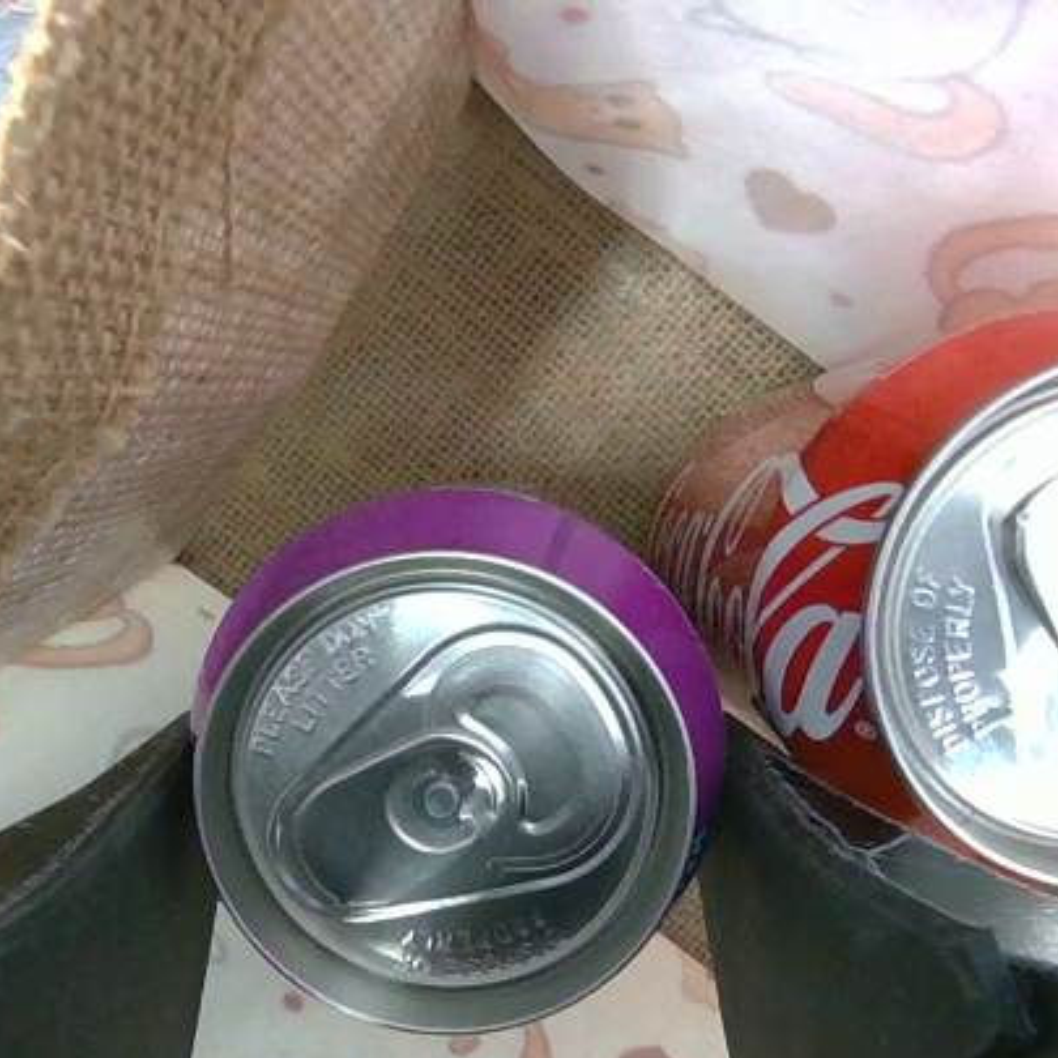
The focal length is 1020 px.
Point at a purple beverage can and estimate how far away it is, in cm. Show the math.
Location: (458, 706)
Endpoints: (458, 489), (458, 1030)
Apparent size = 1030 - 489 = 541 px
Physical size ≈ 5.9 cm
Distance from the camera = focal length × physical size / apparent size = 1020 × 5.9 / 541 = 11.1 cm
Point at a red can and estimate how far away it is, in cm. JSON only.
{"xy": [771, 521], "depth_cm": 11.5}
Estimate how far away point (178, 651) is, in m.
0.185
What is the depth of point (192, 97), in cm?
8.0
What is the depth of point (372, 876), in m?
0.109
